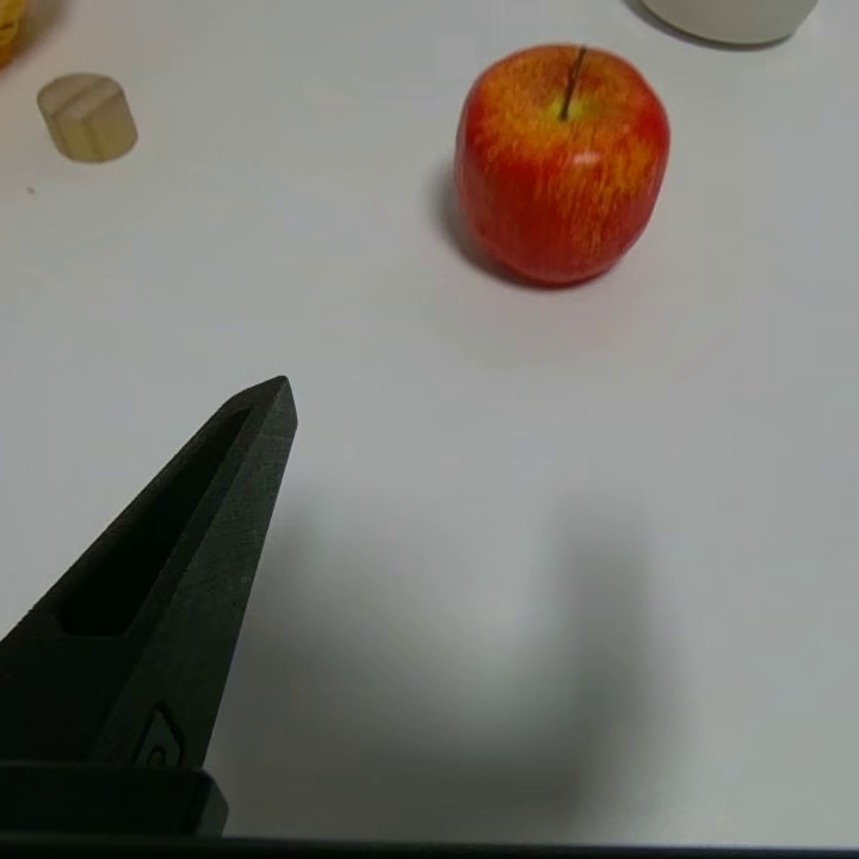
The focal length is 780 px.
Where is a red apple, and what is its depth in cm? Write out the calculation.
Position in the image: (562, 160)
Edge pixels: (456, 139), (660, 190)
Apparent size = sqrt((660 - 456)^2 + (190 - 139)^2) = 210 px
Physical size: about 7.4 cm
Distance = focal length * physical size / apparent size = 780 * 7.4 / 210 = 27.5 cm
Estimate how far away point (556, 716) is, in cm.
21.7
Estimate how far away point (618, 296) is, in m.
0.312
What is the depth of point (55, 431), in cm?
24.9
